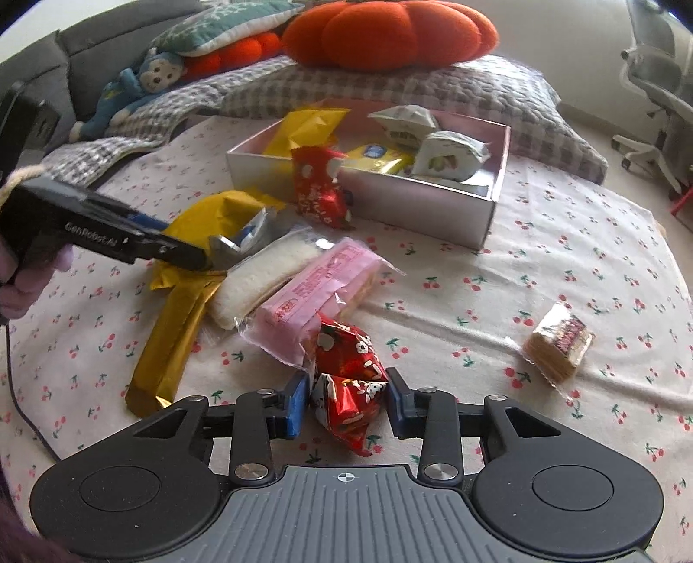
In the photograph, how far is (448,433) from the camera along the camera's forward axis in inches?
2.76

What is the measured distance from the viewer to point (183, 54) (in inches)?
20.52

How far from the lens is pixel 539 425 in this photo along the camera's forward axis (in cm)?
6.9

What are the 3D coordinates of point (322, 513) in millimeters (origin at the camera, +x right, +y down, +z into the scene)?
(-4, 36, 46)

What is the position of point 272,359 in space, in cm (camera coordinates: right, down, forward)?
(-4.4, 3.5, 18.2)

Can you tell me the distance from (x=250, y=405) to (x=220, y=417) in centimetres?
1.0

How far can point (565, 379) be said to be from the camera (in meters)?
0.15

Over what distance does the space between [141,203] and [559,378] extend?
45.8 cm

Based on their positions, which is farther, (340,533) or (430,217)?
(430,217)

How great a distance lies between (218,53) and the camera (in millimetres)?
592

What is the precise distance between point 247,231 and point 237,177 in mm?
120

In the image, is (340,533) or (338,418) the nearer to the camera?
(340,533)

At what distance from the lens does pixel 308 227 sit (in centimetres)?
23.6

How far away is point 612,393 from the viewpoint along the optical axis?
147mm

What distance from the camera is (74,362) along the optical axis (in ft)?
0.61

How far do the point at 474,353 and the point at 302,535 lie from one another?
0.16 m

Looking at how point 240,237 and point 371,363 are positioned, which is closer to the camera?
point 371,363

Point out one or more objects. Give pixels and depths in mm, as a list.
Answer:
- red snack packet (350, 381): 118 mm
- cherry-print cloth (542, 277): 212 mm
- pink wafer pack (321, 295): 177 mm
- yellow packet (212, 217): 224 mm
